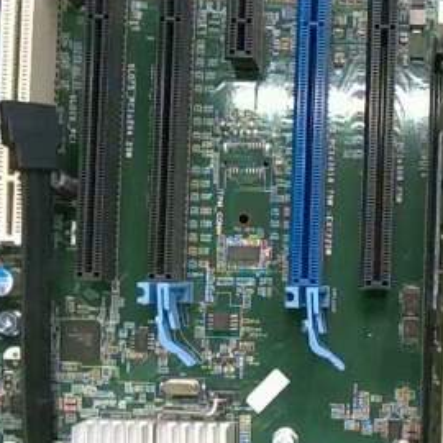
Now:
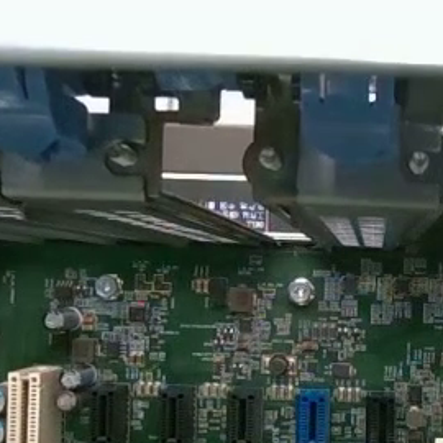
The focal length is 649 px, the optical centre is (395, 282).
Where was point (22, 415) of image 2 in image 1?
out of view
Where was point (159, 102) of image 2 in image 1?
out of view
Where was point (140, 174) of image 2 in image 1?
out of view
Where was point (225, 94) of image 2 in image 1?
out of view
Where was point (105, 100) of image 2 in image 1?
out of view
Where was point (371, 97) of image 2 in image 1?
out of view
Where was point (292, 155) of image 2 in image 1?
out of view
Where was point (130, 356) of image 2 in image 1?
out of view
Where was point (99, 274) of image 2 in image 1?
out of view
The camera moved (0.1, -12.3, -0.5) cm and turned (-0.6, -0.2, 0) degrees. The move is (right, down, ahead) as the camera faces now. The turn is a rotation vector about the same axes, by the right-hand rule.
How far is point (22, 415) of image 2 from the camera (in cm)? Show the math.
Match in image 1: out of view, so can't triangulate
Depth by eye ≈ 18.2 cm
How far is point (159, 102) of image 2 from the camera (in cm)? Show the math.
Match in image 1: out of view, so can't triangulate
Depth by eye ≈ 8.8 cm
